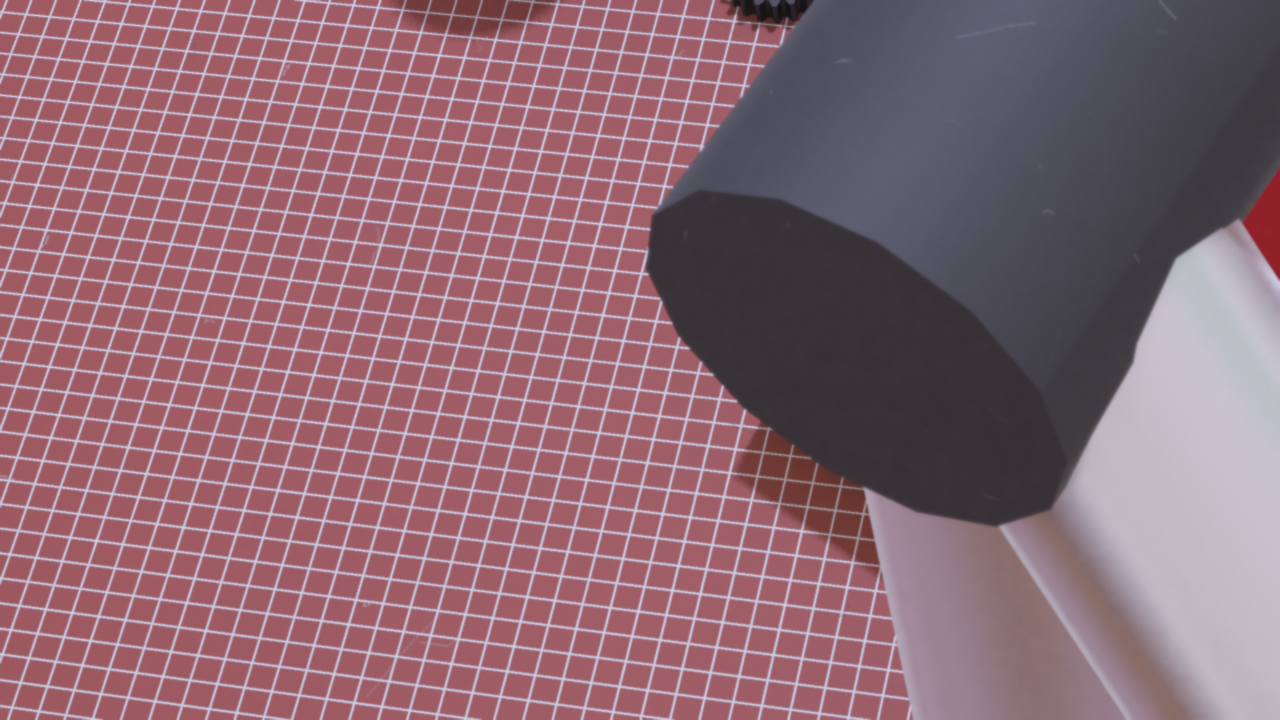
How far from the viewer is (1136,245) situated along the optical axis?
696 mm

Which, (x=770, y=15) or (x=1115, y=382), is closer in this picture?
(x=1115, y=382)

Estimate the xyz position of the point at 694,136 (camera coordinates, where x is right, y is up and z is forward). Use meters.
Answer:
(0.018, 0.074, 1.319)

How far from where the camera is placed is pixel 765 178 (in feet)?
2.259

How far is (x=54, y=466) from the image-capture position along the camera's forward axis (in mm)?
1277

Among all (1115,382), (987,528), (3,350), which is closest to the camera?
(1115,382)

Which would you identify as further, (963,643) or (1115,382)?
(963,643)

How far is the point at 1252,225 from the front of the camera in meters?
1.071

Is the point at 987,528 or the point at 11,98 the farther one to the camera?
the point at 11,98

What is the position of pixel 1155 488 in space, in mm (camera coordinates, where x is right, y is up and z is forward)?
(92, -23, 710)

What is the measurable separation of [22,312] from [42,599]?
0.113 meters

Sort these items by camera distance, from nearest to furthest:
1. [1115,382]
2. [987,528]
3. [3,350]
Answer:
1. [1115,382]
2. [987,528]
3. [3,350]

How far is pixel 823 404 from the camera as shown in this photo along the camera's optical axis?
0.733 m

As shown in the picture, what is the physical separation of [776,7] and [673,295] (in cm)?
61.1

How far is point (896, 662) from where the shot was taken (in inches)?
47.16

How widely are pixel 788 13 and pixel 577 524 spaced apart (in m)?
0.208

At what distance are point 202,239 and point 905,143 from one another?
66.4cm

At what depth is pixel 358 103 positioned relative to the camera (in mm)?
1345

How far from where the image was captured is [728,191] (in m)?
0.691

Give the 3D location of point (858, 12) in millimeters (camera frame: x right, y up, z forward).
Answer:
(39, 62, 711)

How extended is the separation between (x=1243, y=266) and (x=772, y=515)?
52.2 centimetres

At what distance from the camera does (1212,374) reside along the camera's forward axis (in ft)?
2.327
